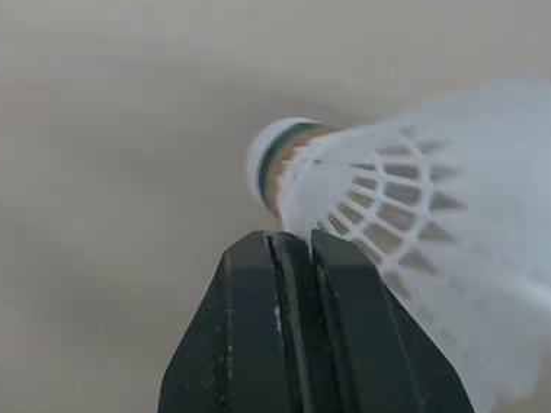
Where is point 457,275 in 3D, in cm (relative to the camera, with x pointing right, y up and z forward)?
(3.8, -1.5, 12.3)

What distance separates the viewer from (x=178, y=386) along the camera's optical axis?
0.062 m

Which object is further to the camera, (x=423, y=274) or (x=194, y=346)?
(x=423, y=274)

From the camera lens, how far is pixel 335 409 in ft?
0.198

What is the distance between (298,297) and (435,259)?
62 millimetres

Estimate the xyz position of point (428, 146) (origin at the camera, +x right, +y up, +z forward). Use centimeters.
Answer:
(3.6, 1.5, 13.9)

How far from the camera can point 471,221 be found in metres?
0.125

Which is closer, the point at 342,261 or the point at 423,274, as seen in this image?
the point at 342,261

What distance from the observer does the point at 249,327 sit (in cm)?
6.5

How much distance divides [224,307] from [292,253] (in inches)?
0.68

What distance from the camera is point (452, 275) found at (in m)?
0.124

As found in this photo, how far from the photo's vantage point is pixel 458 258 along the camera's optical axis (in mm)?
124

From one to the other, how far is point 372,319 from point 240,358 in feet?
0.056

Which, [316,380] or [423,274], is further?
[423,274]

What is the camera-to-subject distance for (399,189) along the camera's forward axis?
0.135 metres

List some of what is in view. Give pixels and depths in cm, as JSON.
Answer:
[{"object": "shuttlecock", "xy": [455, 211], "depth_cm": 12.8}]

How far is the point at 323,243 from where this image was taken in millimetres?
85
